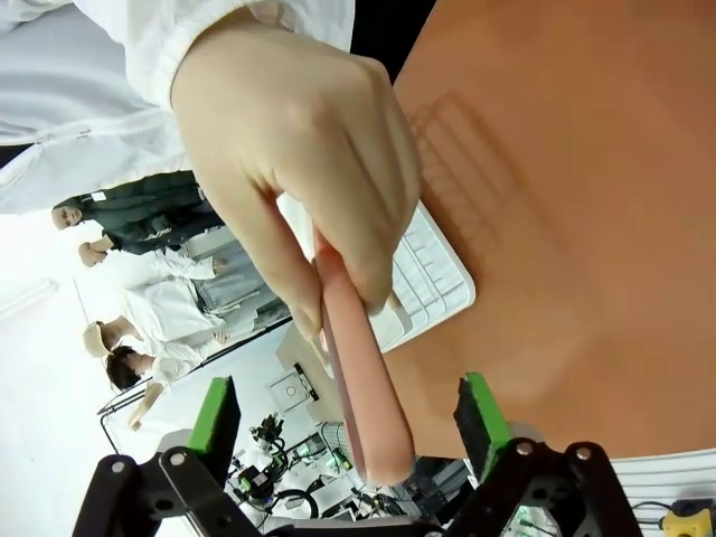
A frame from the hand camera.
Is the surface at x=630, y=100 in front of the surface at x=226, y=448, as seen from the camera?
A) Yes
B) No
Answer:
B
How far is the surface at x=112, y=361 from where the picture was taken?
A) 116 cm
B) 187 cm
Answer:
B
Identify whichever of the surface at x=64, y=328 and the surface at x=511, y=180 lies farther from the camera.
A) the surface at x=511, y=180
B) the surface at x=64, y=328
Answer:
B
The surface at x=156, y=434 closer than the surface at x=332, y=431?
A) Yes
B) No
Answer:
B
